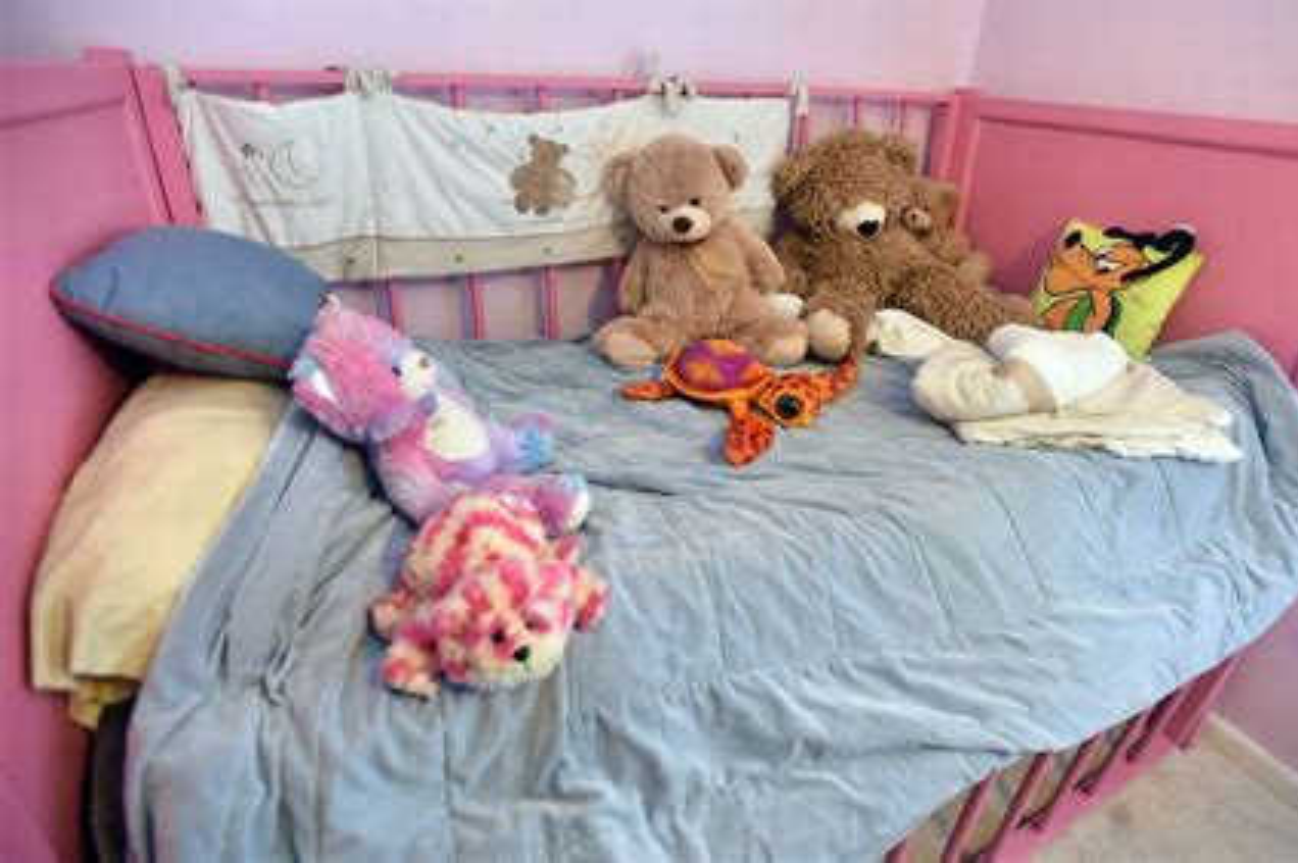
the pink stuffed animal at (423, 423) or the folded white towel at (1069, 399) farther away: folded white towel
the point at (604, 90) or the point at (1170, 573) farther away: point at (604, 90)
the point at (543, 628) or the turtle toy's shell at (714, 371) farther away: turtle toy's shell at (714, 371)
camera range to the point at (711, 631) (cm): 88.3
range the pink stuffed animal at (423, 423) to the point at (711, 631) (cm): 42.2
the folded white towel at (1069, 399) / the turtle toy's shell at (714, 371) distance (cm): 53.5
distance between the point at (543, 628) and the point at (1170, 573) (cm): 86.8
